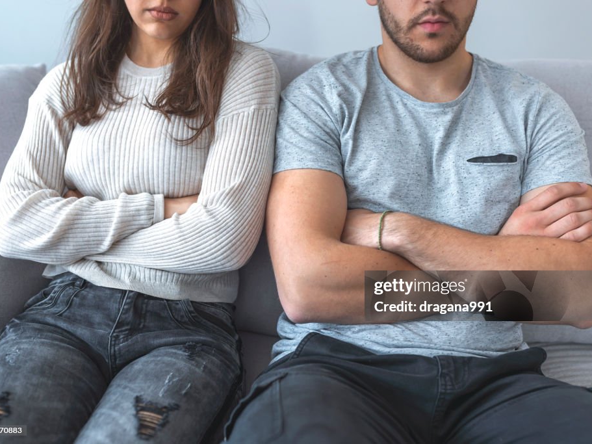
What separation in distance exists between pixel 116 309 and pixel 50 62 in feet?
3.51

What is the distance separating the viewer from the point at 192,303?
4.75 feet

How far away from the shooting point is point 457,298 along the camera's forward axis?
4.25 feet

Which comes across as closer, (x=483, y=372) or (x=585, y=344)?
(x=483, y=372)

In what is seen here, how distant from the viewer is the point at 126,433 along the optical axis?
1125 mm

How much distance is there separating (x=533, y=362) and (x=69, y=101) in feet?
3.98

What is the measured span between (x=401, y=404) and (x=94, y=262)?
0.73m

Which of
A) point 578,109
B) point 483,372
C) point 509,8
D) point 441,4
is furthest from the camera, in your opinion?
point 509,8

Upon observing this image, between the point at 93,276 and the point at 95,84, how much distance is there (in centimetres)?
48

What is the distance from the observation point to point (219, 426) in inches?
51.6

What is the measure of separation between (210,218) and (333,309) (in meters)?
0.32

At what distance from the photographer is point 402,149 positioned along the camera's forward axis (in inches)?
56.2

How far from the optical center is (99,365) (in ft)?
4.40

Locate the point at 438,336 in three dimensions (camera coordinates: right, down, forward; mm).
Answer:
(287, 231, 1291)

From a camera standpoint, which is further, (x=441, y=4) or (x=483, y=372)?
(x=441, y=4)

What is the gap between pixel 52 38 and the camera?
80.6 inches

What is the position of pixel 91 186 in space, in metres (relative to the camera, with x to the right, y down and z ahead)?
(-0.48, -0.08, 1.51)

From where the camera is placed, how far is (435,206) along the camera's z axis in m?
1.41

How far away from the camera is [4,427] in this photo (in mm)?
1126

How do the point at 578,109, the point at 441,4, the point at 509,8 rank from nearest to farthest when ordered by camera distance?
the point at 441,4
the point at 578,109
the point at 509,8

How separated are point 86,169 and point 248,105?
1.33 ft

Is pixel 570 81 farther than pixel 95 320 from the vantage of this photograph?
Yes

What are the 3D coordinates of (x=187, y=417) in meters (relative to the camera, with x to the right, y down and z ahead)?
(-0.20, 0.37, 1.20)
